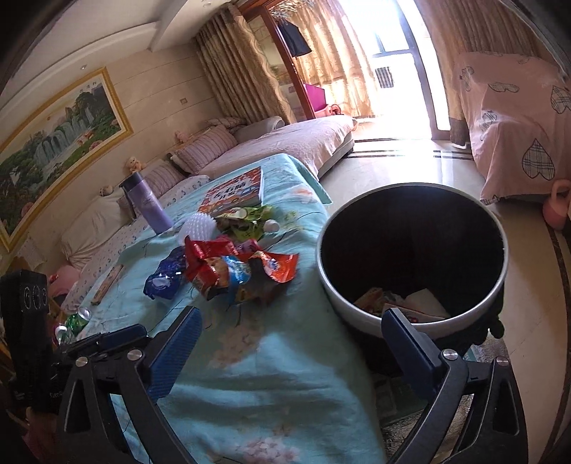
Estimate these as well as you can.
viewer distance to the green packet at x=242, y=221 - 35.4 centimetres.
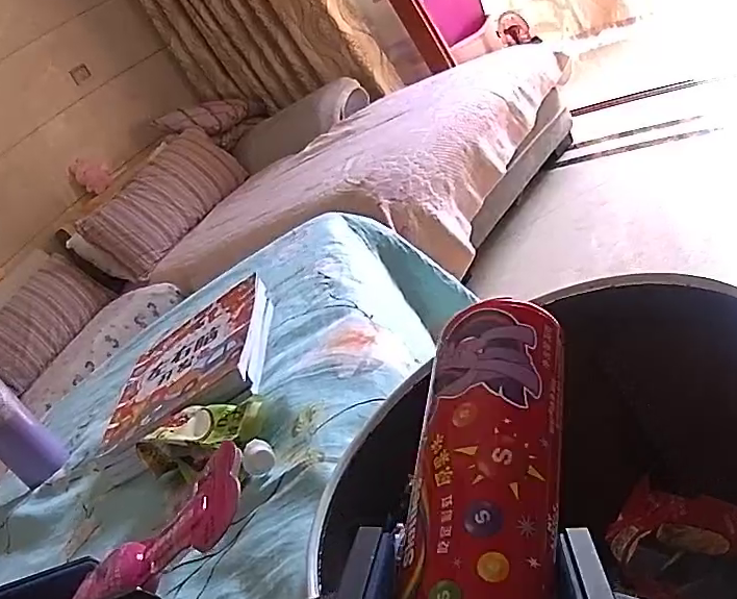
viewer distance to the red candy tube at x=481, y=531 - 10.4 centimetres.
